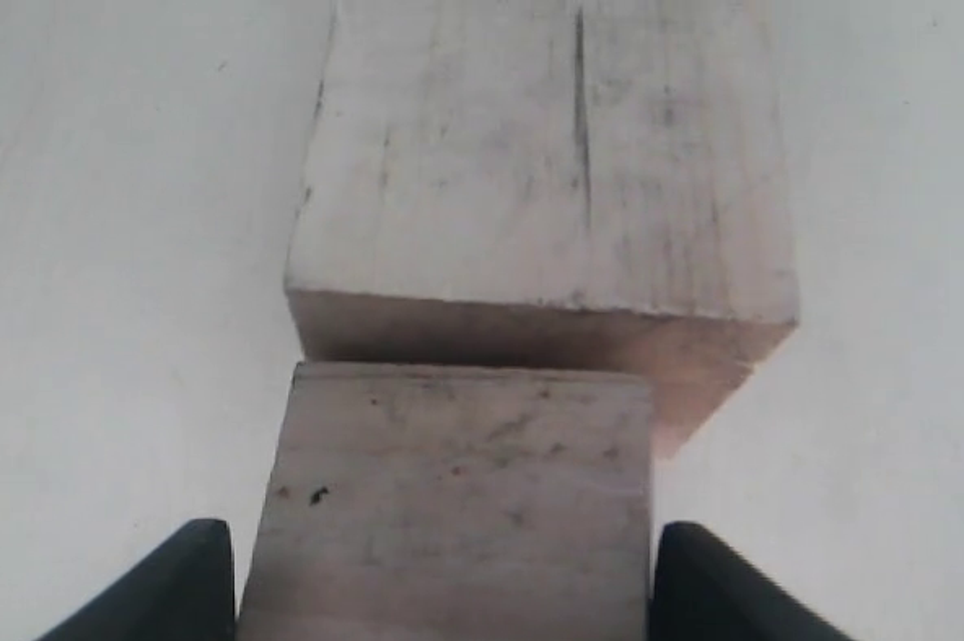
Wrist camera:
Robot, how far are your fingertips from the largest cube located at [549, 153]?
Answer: I estimate 68 mm.
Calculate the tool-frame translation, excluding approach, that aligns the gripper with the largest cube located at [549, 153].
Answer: Move the gripper 18 mm right and 58 mm up.
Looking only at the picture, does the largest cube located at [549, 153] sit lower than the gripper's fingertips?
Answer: No.
